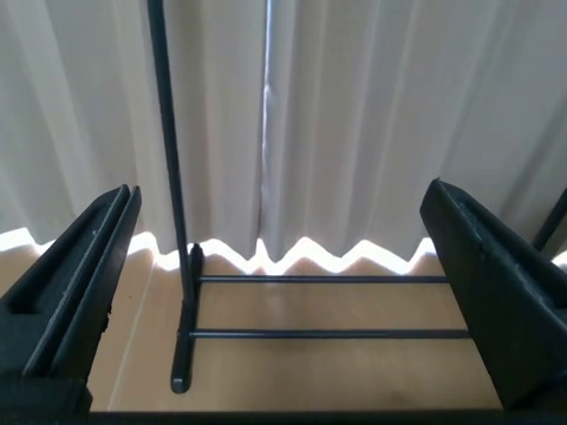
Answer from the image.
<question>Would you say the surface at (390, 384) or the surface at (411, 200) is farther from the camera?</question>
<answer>the surface at (411, 200)</answer>
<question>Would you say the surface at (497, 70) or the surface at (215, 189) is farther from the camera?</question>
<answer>the surface at (215, 189)</answer>
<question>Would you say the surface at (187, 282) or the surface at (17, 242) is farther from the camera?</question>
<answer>the surface at (17, 242)</answer>
